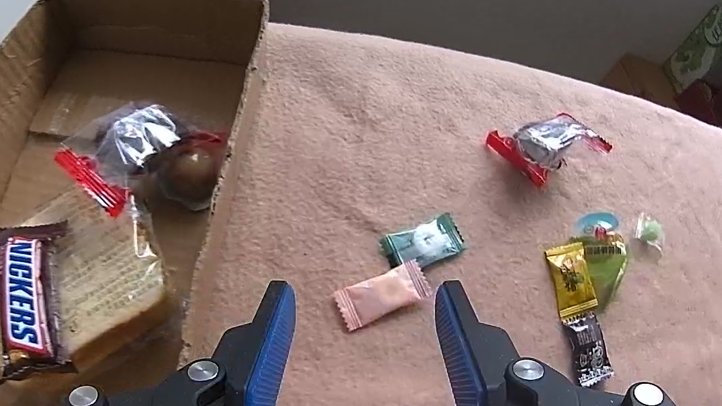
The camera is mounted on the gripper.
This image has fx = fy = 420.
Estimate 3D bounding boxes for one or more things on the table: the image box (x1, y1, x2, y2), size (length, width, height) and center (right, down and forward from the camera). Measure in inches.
green candy packet: [575, 211, 628, 309]; [2.3, 1.0, 0.8]; [6.3, 1.5, 9.4] in

